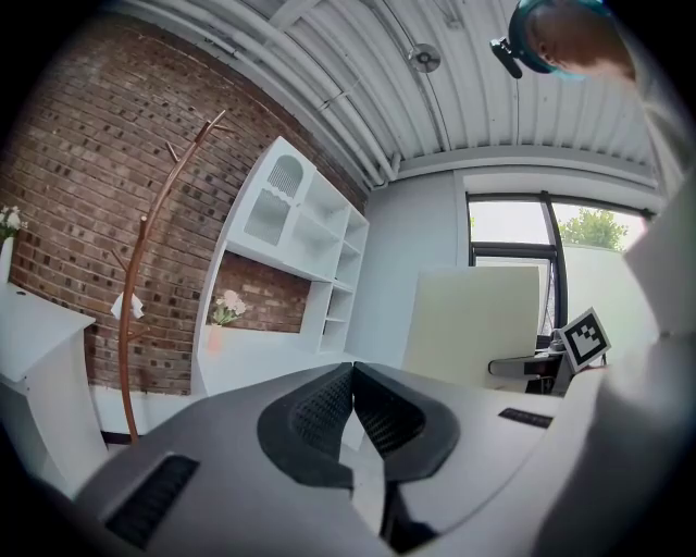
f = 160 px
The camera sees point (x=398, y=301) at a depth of 55.9 inches.
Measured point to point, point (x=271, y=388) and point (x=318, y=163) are 66.7 inches apart.
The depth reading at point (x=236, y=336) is 31.9 inches.
